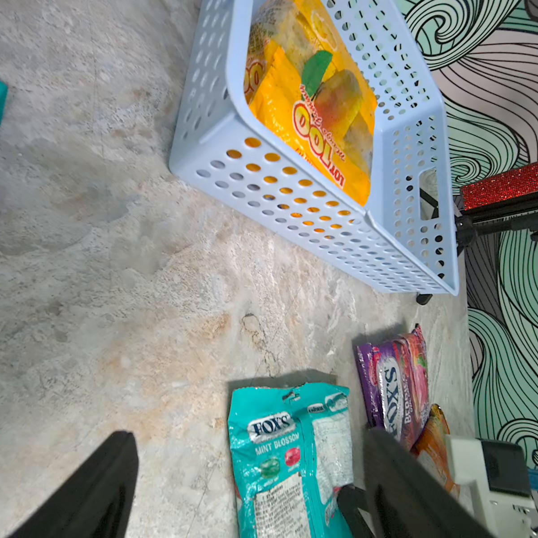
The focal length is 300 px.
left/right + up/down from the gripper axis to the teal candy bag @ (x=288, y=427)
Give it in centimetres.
3.1 cm right and 11.6 cm down
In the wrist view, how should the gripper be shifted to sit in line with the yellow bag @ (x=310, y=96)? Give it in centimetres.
4.7 cm right and 9.8 cm up
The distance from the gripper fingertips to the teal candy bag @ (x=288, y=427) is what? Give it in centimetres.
15.4 cm
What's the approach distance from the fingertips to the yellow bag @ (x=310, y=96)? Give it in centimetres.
20.7 cm
